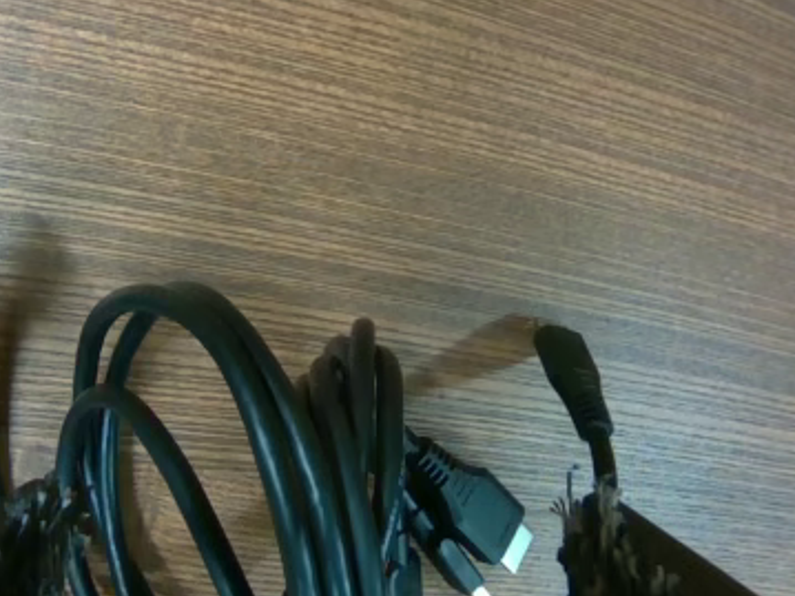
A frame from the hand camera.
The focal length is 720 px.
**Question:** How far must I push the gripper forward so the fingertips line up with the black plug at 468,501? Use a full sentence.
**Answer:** In the pointing direction, the distance still to close between the jaws and the black plug at 468,501 is 3.5 inches.

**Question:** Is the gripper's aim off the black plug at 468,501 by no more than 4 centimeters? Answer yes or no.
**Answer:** no

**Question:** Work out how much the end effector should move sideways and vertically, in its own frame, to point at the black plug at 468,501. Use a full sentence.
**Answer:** The alignment correction needed for the black plug at 468,501 in gripper coordinates is 1.6 inches right and 3.2 inches down.

